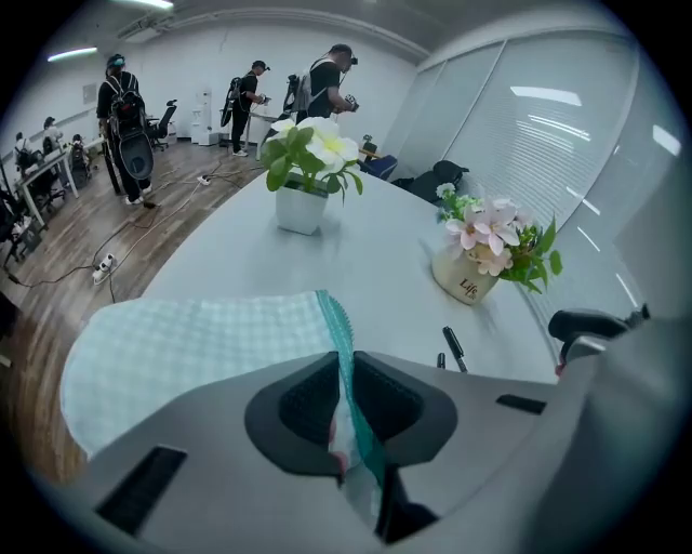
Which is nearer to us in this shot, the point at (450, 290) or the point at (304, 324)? The point at (304, 324), it seems.
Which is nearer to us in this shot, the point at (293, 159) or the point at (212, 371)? The point at (212, 371), it seems.
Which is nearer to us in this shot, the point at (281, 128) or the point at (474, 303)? The point at (281, 128), it seems.
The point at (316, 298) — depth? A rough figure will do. The camera is 176 millimetres from the point at (316, 298).
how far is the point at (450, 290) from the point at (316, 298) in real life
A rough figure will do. 239 millimetres or so.
